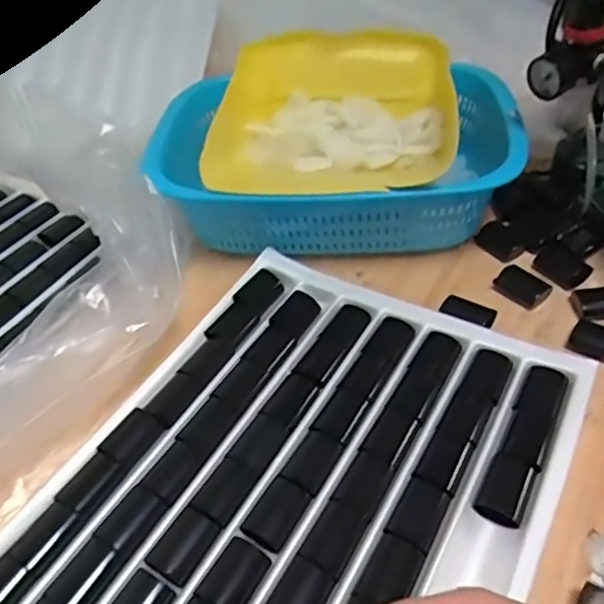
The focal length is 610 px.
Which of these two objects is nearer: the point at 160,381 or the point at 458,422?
the point at 458,422

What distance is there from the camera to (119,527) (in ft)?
1.460

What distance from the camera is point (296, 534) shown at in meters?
0.431

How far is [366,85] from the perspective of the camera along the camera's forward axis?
2.568 ft

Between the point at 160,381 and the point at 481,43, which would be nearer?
the point at 160,381

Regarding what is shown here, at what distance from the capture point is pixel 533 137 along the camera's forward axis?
32.33 inches

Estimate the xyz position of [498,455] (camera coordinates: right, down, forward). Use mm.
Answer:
(148, 115, 461)

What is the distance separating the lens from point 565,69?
56.9 centimetres

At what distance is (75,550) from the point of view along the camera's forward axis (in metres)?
0.436

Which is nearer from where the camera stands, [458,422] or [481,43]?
[458,422]

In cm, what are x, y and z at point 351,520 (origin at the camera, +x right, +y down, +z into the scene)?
(3.5, 15.4, 43.4)

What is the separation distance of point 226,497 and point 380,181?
0.385 meters

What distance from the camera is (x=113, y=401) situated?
540mm

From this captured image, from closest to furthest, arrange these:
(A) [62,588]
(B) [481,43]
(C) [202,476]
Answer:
(A) [62,588], (C) [202,476], (B) [481,43]

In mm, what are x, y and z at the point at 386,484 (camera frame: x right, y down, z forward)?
(63, 135, 456)

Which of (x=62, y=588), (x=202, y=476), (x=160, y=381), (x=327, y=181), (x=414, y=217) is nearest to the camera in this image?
(x=62, y=588)

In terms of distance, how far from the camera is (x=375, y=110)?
2.426 feet

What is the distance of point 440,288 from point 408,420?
0.592 feet

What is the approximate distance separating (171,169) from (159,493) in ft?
1.071

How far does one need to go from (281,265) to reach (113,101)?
0.438 metres

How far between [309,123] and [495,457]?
454 millimetres

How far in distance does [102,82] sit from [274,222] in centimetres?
46.0

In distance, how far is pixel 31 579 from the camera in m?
0.425
